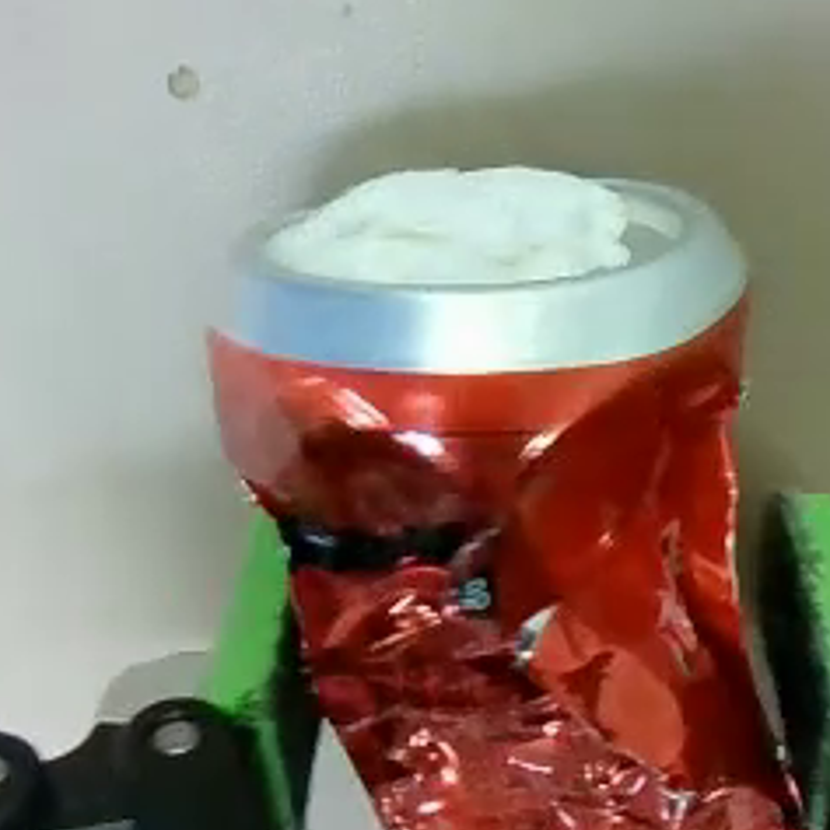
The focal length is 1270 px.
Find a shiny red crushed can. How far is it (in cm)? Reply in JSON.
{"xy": [495, 478], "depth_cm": 10.6}
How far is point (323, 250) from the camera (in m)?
0.111
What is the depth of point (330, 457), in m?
0.107
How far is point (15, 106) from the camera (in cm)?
14.9
